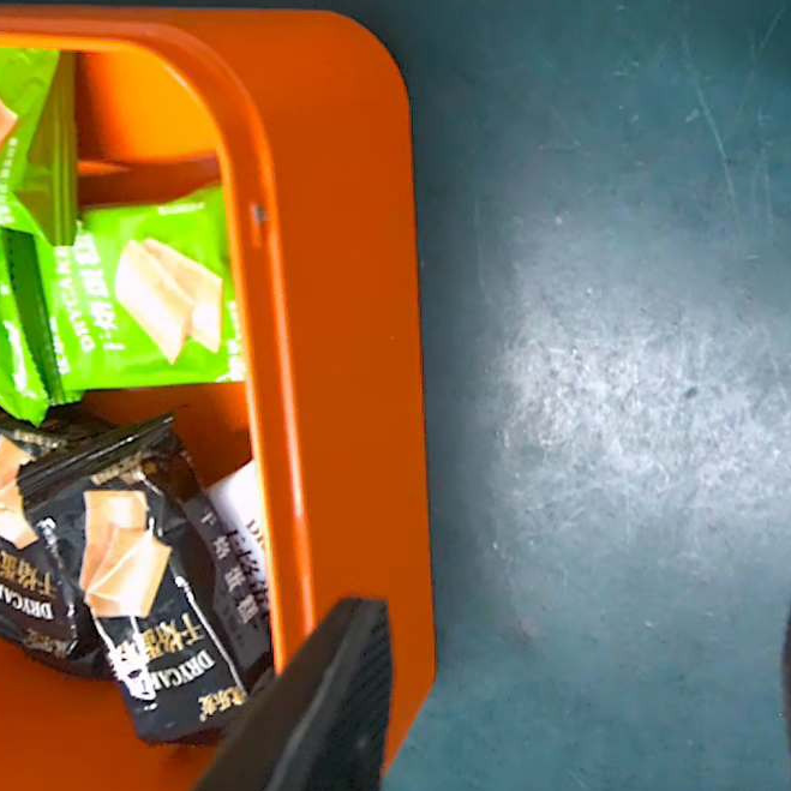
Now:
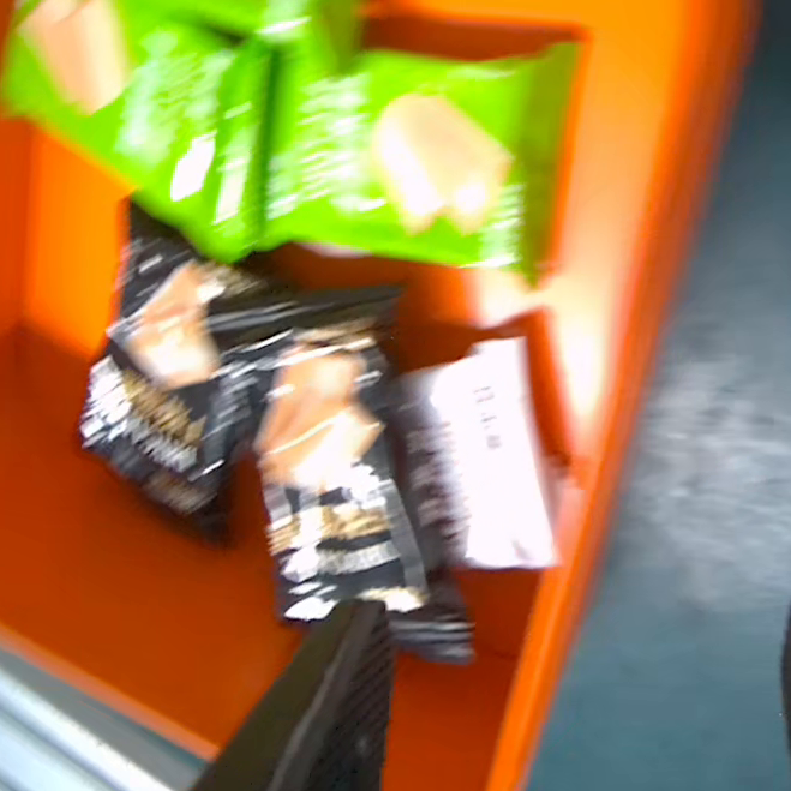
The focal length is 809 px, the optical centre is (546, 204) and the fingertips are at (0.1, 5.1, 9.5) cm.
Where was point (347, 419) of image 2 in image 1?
[147, 545]
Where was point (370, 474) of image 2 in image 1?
[179, 590]
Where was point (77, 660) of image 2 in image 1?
out of view
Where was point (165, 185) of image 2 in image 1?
out of view
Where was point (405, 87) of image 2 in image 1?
[124, 236]
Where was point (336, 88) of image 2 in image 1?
[74, 250]
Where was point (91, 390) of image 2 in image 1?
out of view
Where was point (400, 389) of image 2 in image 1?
[200, 503]
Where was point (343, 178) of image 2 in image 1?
[106, 326]
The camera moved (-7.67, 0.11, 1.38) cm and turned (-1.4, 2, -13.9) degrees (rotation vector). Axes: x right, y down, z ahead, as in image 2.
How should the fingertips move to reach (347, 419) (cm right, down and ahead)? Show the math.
In image 1: (147, 545)
Lens distortion: small
With the camera's turn undone = (147, 545) rotated by (1.4, -2, 13.9) degrees = (46, 419)
Parallax in x = 46 - 347 = -301 px
Pixels from centre = 46 - 546 = -500 px
Depth = (focal length · move right - pixels from centre · move ahead) / parallax = (809 · (-7.67) - (-500) · 1.38) / (-301) = (-6205.03 - (-690)) / (-301) = -5515.03 / (-301) = 18.3 cm
Right of the camera ≈ -4.5 cm
Down from the camera ≈ 4.5 cm
From the fingertips = (right, down, depth) - fingertips = (-4.5, 4.5, 18.3) - (0.1, 5.1, 9.5) = (-4.6, -0.6, 8.8) cm
If I closed now, would that point be between the fingertips? no
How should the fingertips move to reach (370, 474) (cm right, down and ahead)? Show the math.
In image 1: (179, 590)
Lens distortion: small
With the camera's turn undone = (179, 590) rotated by (1.4, -2, 13.9) degrees = (68, 470)
Parallax in x = 68 - 370 = -302 px
Pixels from centre = 68 - 546 = -478 px
Depth = (focal length · move right - pixels from centre · move ahead) / parallax = (809 · (-7.67) - (-478) · 1.38) / (-302) = (-6205.03 - (-659.64)) / (-302) = -5545.39 / (-302) = 18.4 cm
Right of the camera ≈ -4.0 cm
Down from the camera ≈ 5.7 cm
From the fingertips = (right, down, depth) - fingertips = (-4.0, 5.7, 18.4) - (0.1, 5.1, 9.5) = (-4.1, 0.6, 8.9) cm
If I closed now, would that point be between the fingertips? no
